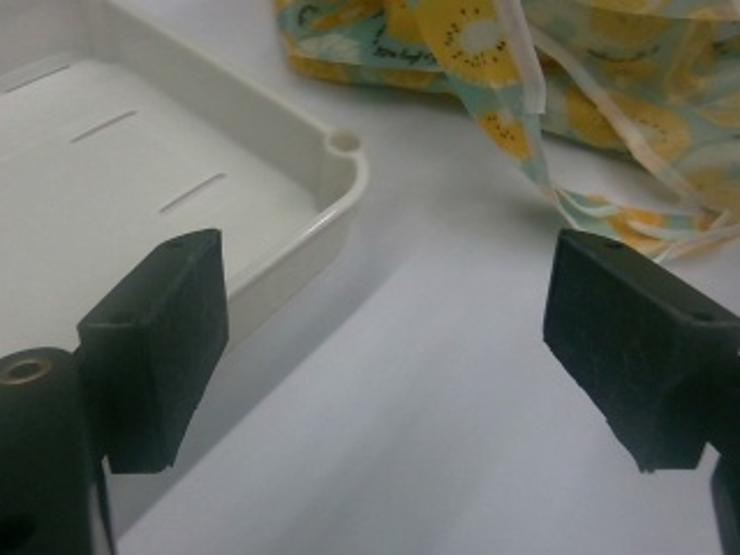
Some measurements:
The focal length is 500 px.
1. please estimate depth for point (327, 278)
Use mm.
206
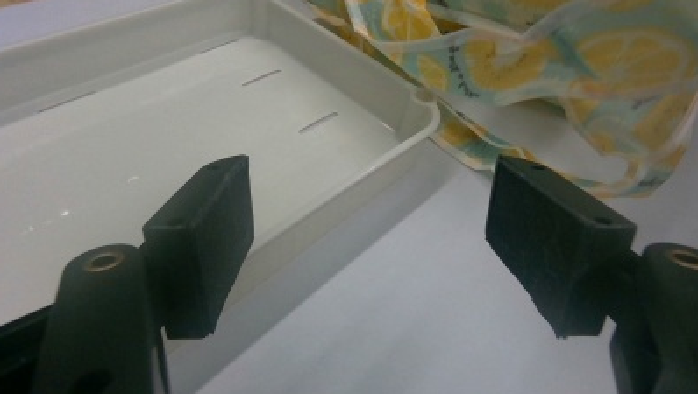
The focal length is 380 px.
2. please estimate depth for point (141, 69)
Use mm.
273
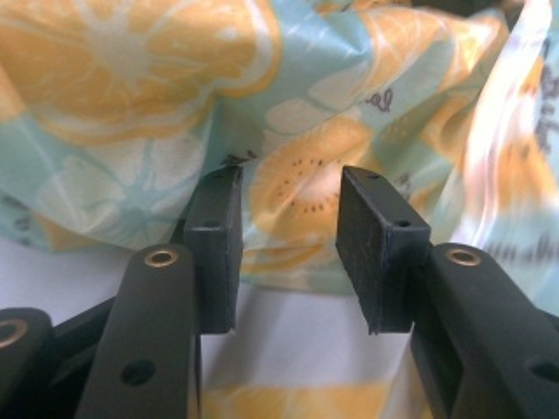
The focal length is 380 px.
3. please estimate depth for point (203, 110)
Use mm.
86
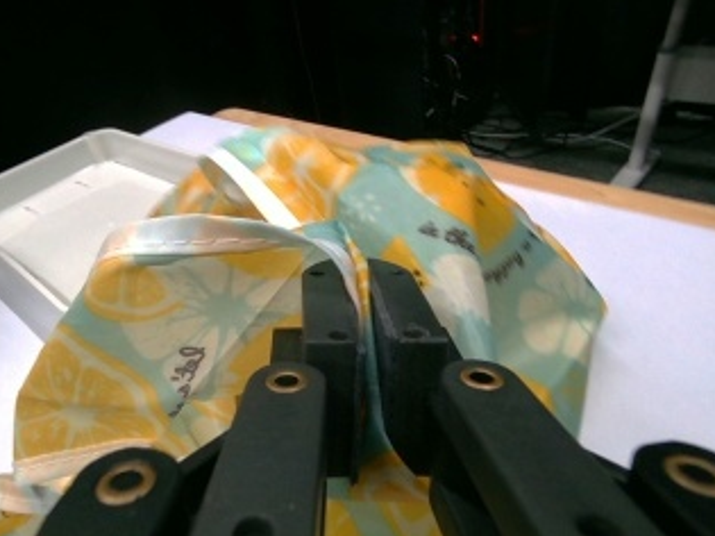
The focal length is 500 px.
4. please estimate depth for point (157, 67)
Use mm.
1290
